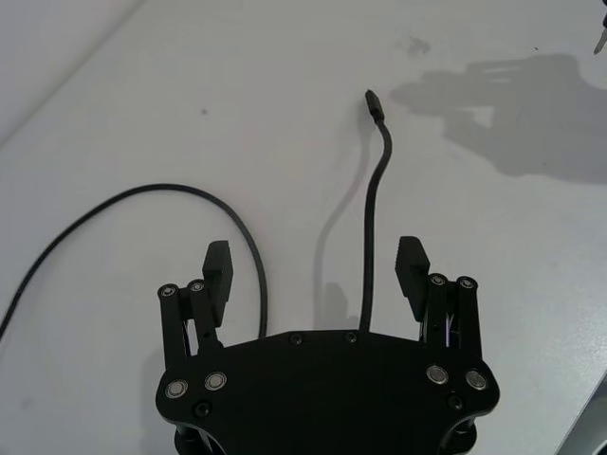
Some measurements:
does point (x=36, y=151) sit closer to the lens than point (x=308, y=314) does no
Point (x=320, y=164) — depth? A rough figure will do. 29 cm
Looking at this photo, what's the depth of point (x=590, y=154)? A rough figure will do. 26 cm
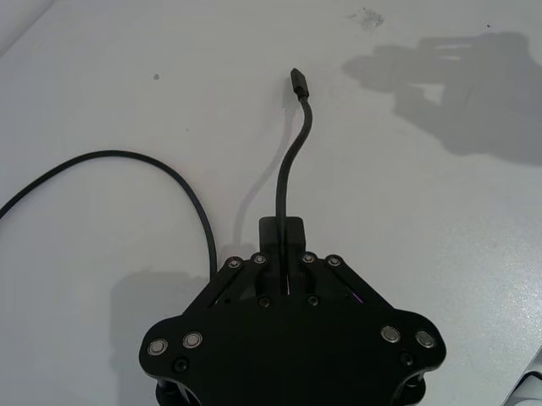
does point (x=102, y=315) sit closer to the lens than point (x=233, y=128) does yes
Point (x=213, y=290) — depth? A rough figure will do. 13 cm
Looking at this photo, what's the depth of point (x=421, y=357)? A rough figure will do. 9 cm
